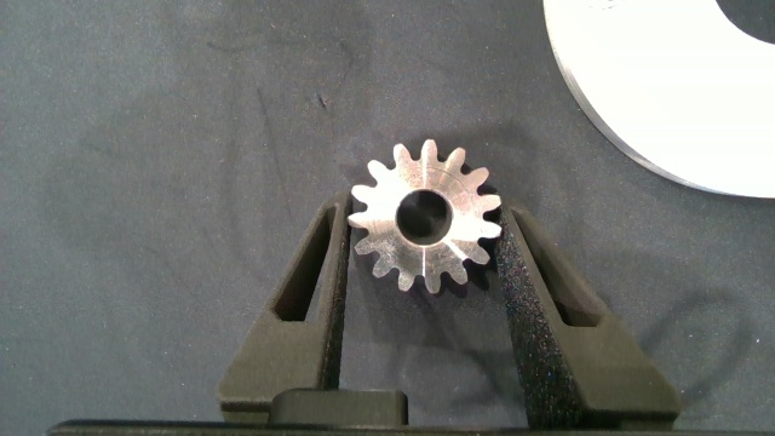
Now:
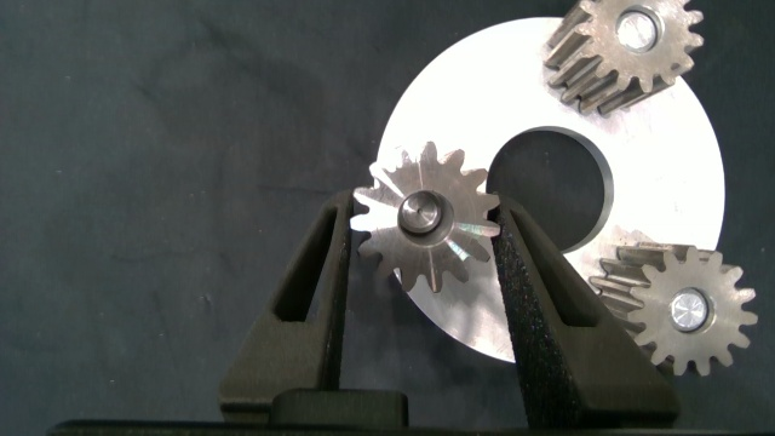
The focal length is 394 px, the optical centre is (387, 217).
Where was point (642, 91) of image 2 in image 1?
out of view
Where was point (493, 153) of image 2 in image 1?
out of view
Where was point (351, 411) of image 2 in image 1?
on the gripper
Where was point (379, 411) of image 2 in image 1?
on the gripper
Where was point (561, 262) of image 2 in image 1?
on the gripper
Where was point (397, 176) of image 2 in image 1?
moved
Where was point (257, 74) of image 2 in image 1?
out of view
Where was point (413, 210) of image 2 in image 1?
moved
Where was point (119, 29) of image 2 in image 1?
out of view
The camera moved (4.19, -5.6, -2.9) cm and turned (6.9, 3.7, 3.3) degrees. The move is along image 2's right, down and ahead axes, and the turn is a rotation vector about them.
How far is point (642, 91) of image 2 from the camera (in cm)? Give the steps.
Match in image 1: out of view, so can't triangulate
Estimated depth ≈ 13.0 cm
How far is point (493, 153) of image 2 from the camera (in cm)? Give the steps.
Match in image 1: out of view, so can't triangulate
Estimated depth ≈ 15.9 cm
